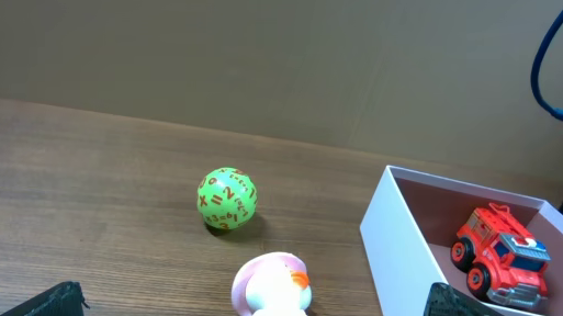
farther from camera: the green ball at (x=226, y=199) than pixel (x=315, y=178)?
no

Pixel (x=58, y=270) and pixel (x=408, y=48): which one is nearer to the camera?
pixel (x=58, y=270)

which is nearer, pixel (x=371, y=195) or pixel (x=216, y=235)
pixel (x=216, y=235)

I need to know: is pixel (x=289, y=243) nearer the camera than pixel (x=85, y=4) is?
yes

